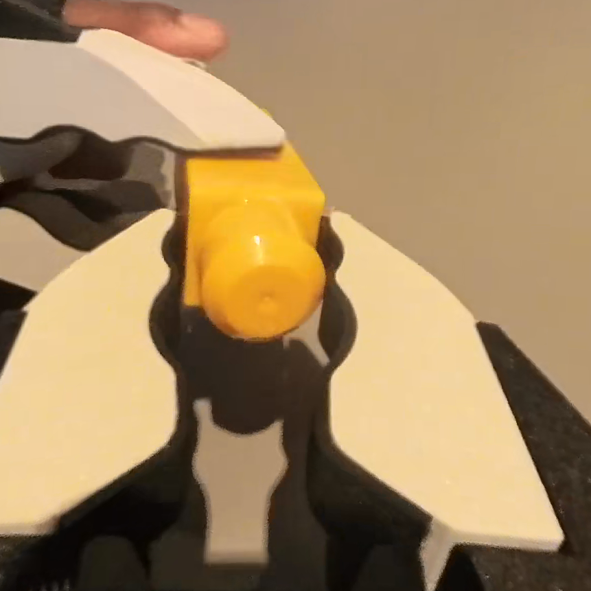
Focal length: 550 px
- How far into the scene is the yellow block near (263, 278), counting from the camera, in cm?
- Estimated at 11.0 cm.
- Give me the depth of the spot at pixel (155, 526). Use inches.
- Estimated at 3.0 in.
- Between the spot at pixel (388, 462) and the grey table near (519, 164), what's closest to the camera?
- I'd say the spot at pixel (388, 462).
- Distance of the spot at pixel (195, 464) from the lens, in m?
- Close to 0.198 m.
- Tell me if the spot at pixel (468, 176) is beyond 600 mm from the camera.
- No
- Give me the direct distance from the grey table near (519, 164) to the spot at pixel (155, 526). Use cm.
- Somewhere around 25.1 cm.
